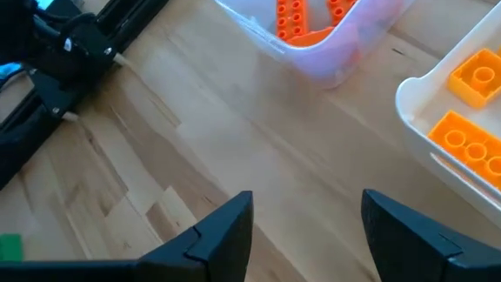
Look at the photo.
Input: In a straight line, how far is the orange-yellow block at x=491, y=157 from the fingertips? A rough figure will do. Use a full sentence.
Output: Measured at the fingertips, my distance to the orange-yellow block at x=491, y=157 is 16 cm.
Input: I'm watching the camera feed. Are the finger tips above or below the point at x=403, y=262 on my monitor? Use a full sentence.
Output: The finger tips appear above the point at x=403, y=262 in the image.
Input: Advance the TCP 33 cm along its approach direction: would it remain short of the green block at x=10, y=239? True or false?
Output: false
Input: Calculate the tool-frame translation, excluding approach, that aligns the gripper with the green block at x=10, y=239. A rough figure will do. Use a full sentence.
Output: To line the gripper up with the green block at x=10, y=239, it should move 36 cm to the left and 18 cm down.
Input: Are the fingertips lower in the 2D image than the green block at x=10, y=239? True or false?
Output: False.
